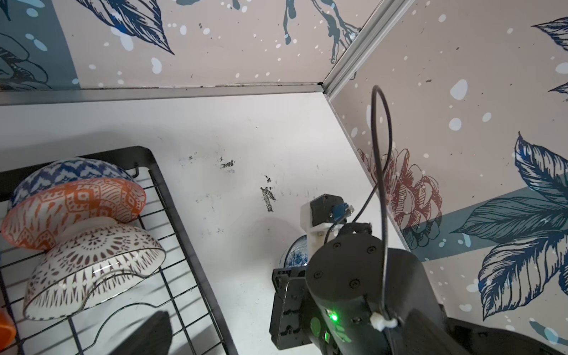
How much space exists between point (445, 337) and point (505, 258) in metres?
0.558

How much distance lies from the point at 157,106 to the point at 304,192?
0.305m

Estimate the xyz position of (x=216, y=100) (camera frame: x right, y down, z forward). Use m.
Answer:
(-0.134, -0.142, 0.483)

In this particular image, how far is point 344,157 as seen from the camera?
588 millimetres

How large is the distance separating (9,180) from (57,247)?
10.6 cm

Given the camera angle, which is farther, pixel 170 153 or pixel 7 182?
pixel 170 153

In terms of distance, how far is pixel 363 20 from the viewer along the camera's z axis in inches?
22.10

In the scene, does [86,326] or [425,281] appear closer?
[425,281]

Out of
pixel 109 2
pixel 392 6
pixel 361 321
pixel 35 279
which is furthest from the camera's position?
pixel 392 6

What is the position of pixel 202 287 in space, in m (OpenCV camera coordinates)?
(-0.104, 0.130, 0.302)

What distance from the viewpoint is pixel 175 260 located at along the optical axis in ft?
1.088

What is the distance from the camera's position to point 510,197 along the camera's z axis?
17.36 inches

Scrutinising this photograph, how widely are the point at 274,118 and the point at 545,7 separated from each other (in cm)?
46.3

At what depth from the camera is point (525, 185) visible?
0.420 meters

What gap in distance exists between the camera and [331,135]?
0.601 m

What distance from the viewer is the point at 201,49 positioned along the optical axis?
1.457ft

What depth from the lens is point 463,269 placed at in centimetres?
53.2

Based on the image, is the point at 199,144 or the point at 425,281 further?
the point at 199,144

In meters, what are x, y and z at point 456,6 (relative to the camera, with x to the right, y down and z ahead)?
(0.318, -0.295, 0.448)

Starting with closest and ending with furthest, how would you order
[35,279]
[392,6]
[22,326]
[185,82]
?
1. [35,279]
2. [22,326]
3. [185,82]
4. [392,6]

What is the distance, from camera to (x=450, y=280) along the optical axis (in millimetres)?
559

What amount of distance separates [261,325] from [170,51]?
44.1 centimetres

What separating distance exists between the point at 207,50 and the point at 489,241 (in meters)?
0.655
